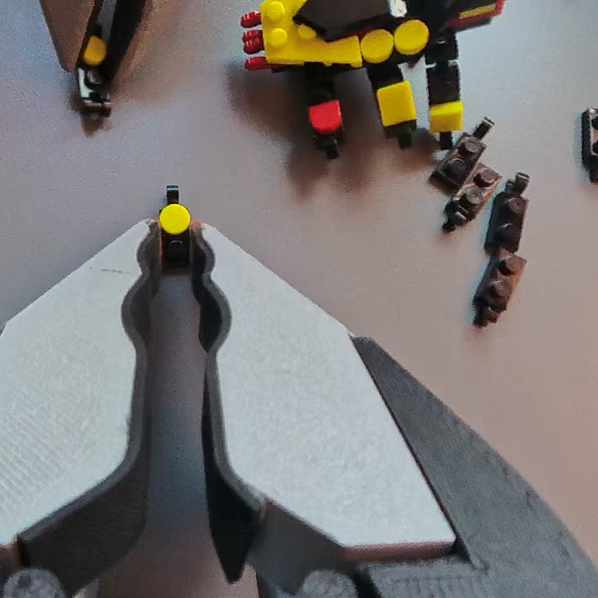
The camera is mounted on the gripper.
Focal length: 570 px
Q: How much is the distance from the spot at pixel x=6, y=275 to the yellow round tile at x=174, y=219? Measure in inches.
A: Straight line: 1.9 in.
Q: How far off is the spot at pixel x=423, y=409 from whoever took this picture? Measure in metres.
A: About 0.088 m.
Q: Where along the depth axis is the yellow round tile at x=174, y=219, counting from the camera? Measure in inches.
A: Close to 5.6 in.
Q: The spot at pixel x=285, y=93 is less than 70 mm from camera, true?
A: no
